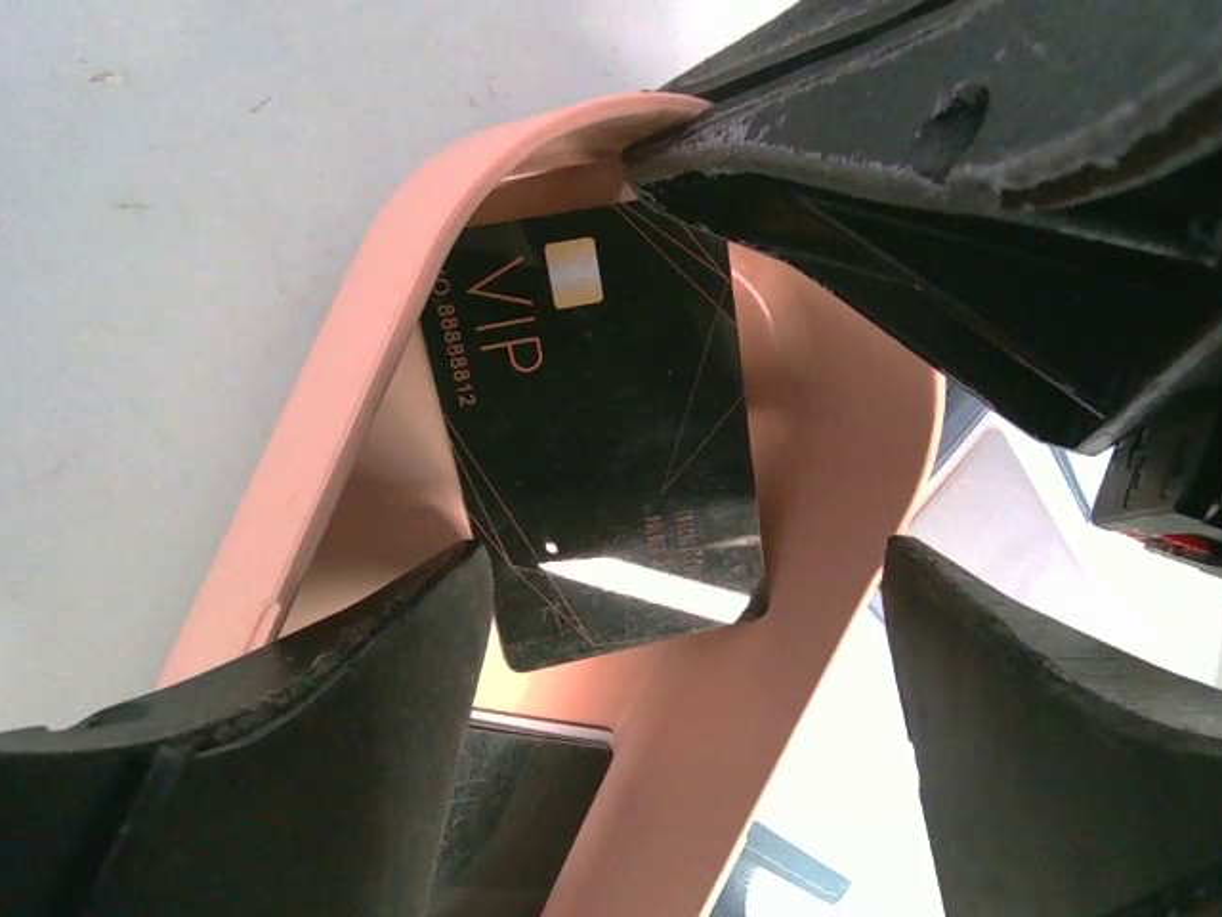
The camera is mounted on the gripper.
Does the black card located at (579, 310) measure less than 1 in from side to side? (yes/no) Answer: no
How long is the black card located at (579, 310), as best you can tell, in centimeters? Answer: 8.5 cm
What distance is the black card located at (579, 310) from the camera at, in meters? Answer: 0.147 m
